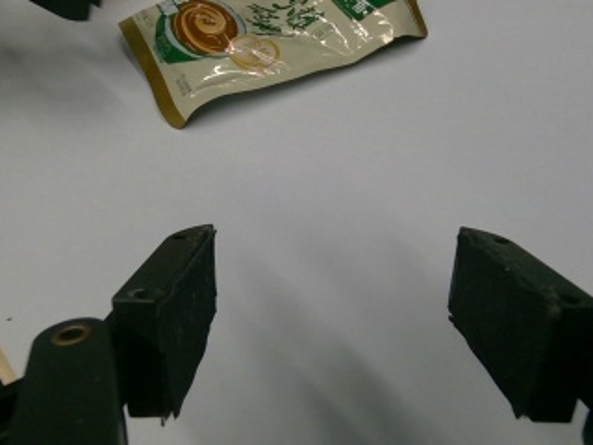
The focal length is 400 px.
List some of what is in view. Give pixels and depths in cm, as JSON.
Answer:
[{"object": "pouch", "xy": [273, 36], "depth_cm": 24.1}]

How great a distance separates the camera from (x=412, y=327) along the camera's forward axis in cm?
14.4

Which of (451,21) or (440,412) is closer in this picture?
(440,412)

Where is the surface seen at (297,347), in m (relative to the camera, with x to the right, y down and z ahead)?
(0.000, 0.044, 0.142)

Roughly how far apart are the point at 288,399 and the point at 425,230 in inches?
3.39

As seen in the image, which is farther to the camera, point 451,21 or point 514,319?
point 451,21

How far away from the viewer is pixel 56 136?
22.0 cm

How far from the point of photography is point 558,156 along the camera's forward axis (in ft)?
0.614

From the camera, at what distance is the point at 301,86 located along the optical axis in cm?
23.2

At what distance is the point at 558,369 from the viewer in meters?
0.069

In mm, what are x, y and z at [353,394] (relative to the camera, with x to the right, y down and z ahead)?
(19, 56, 132)

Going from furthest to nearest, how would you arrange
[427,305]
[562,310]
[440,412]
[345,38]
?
[345,38]
[427,305]
[440,412]
[562,310]

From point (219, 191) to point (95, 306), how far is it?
0.071 metres

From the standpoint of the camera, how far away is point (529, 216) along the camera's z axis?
0.169 meters

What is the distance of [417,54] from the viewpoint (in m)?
0.243

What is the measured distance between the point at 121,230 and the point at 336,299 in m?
0.099

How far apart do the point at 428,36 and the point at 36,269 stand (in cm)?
25.3

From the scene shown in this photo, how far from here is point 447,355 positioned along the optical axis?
0.451 feet
